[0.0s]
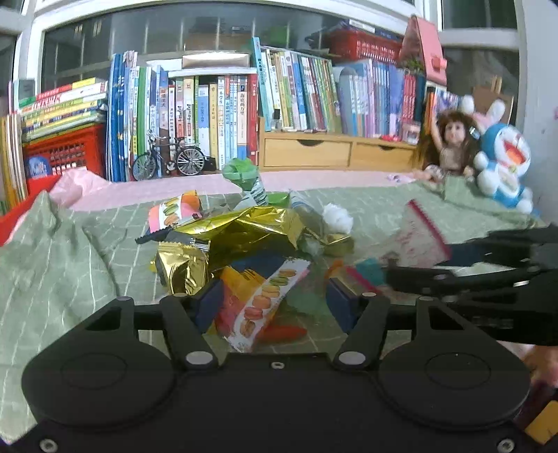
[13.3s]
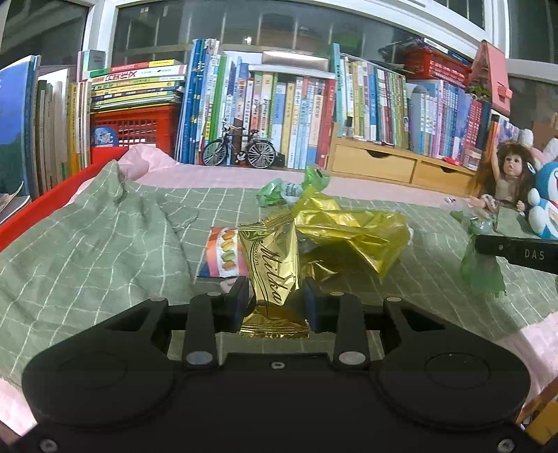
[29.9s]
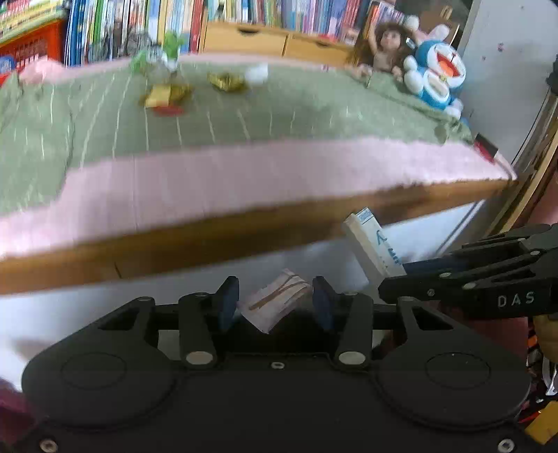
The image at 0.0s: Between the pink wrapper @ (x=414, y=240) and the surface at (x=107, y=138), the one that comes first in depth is the pink wrapper @ (x=414, y=240).
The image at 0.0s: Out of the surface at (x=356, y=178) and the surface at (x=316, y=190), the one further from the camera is the surface at (x=356, y=178).
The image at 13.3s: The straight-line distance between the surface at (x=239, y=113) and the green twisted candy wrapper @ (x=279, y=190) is 29.8 cm.
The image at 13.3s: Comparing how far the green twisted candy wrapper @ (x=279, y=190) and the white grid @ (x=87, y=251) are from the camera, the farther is the green twisted candy wrapper.
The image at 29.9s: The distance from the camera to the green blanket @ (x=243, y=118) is 26.4 cm.
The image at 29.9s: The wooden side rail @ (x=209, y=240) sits 16.6 cm from the camera.
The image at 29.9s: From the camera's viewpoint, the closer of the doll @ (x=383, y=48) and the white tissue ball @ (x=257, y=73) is the white tissue ball.
